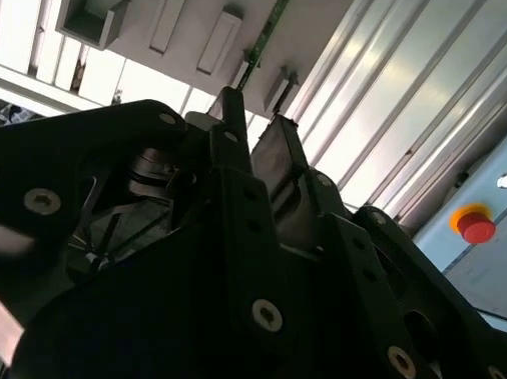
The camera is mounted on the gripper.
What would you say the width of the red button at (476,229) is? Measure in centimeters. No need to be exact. 3
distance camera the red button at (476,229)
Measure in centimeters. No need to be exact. 35
